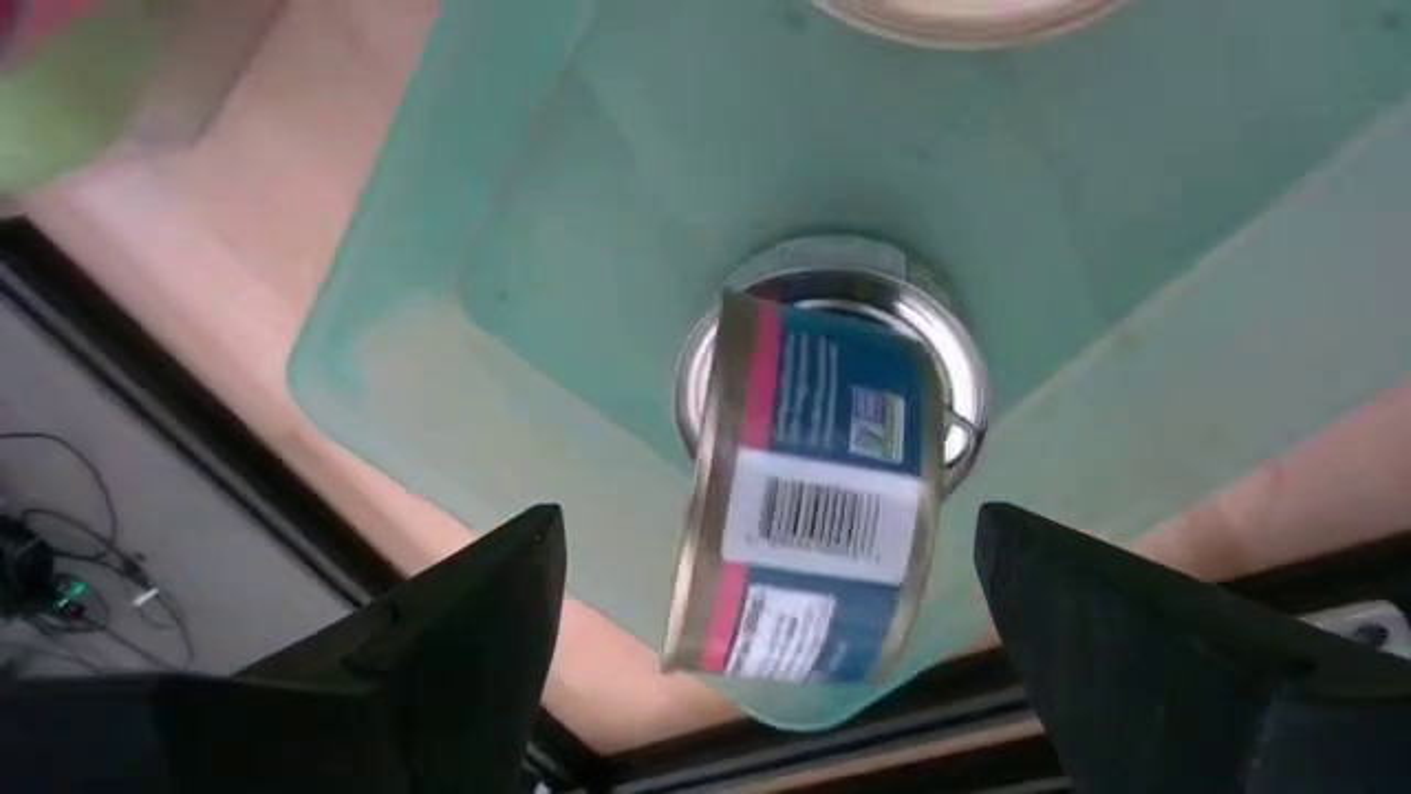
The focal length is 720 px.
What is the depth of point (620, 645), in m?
0.325
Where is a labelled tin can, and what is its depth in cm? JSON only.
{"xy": [821, 448], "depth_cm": 15.0}
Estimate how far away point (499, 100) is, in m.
0.206
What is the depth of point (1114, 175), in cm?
18.8
